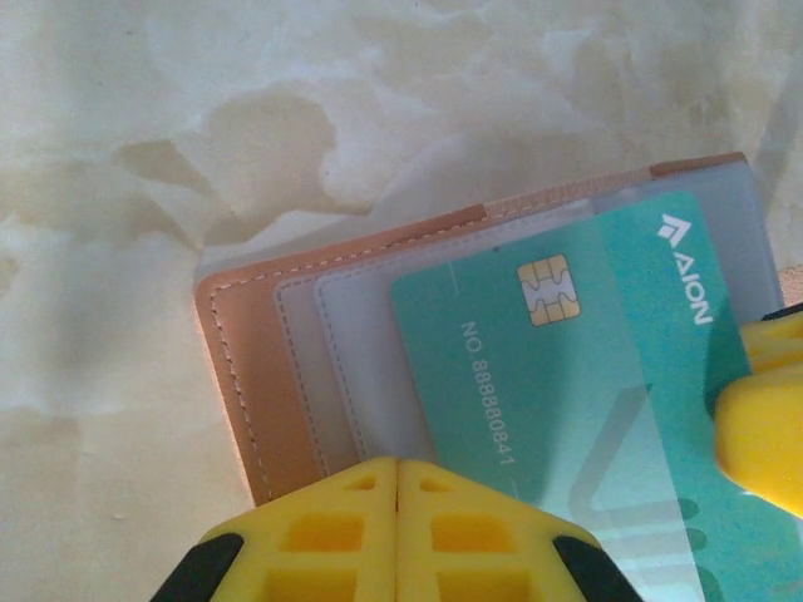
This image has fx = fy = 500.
Query: Relative to the gripper's current aim, how far over and up or down is the teal card at pixel (540, 376)?
A. 2.4 cm to the right, 2.4 cm up
B. 2.4 cm to the left, 2.4 cm down
C. 2.4 cm to the left, 2.4 cm up
D. 2.4 cm to the right, 2.4 cm down
Result: A.
Query: Left or right of the claw is the holder at pixel (245, 376)?
A. left
B. right
Result: A.
Query: Homework: in the wrist camera image, how far above or below the gripper axis is the holder at pixel (245, 376)?
A. 2.2 cm up
B. 2.2 cm down
Result: A.
